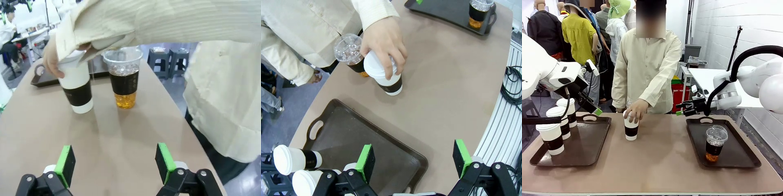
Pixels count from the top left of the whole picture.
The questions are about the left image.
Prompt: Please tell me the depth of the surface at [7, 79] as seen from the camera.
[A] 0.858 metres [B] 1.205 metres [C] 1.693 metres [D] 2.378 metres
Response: D

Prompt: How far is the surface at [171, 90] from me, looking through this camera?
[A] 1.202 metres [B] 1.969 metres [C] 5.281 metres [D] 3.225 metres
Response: B

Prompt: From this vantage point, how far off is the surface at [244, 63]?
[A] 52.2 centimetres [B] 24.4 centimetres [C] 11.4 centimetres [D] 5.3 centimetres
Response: B

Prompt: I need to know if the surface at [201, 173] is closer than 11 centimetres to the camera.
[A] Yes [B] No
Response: A

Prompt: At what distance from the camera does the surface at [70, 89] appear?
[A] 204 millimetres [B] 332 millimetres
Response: B

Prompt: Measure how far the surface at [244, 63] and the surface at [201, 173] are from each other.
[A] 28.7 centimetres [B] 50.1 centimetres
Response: A

